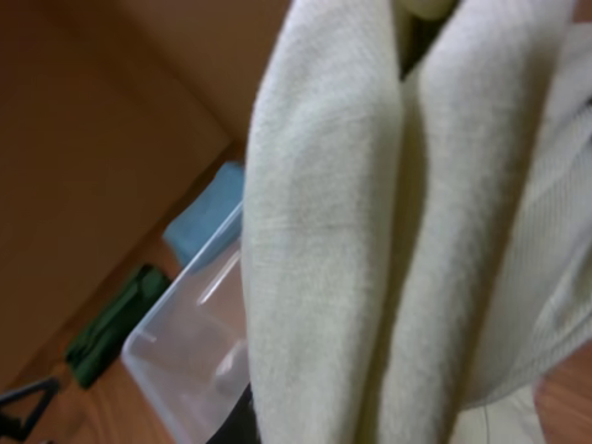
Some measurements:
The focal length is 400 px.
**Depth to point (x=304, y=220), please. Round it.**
8 cm

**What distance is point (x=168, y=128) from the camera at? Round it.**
96 cm

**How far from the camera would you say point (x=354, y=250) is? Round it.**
7 cm

